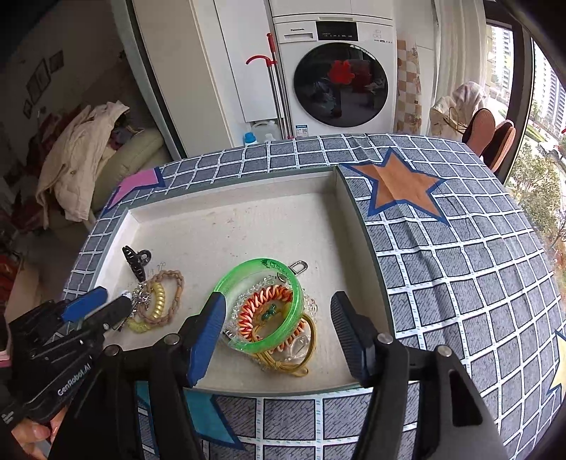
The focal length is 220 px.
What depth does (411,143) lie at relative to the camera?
0.974 ft

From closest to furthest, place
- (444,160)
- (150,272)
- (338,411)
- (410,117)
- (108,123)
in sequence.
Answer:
(338,411)
(150,272)
(444,160)
(108,123)
(410,117)

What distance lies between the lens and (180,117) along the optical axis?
0.81 meters

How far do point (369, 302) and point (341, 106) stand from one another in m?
1.13

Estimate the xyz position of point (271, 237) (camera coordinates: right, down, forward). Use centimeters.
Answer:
(-0.5, -0.4, 22.0)

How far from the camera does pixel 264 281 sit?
175 mm

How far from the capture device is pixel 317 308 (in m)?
0.17

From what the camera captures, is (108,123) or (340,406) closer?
(340,406)

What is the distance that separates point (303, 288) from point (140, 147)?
3.223 feet

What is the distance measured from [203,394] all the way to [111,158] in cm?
104.0

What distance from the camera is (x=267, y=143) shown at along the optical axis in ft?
1.15

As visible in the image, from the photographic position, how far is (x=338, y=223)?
21.6 centimetres

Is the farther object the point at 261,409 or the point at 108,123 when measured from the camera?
the point at 108,123

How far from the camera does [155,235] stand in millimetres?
254

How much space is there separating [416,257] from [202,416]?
0.24 m

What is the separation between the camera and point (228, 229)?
0.24 metres

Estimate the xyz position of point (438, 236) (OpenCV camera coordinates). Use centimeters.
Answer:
(17.2, -0.6, 18.6)
